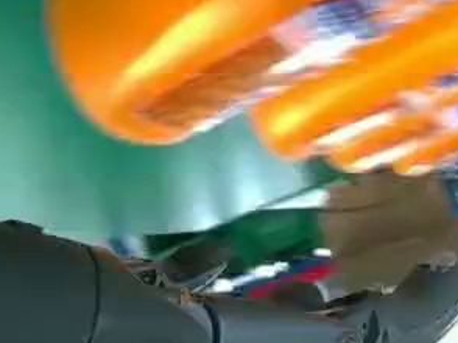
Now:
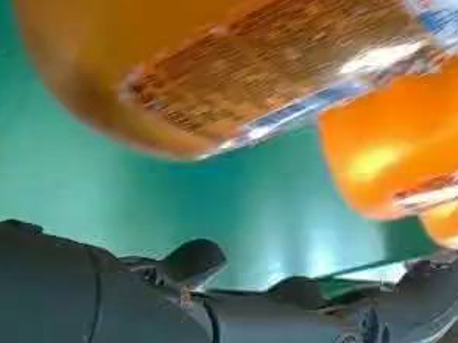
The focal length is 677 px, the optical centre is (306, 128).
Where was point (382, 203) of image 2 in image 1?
[296, 148]
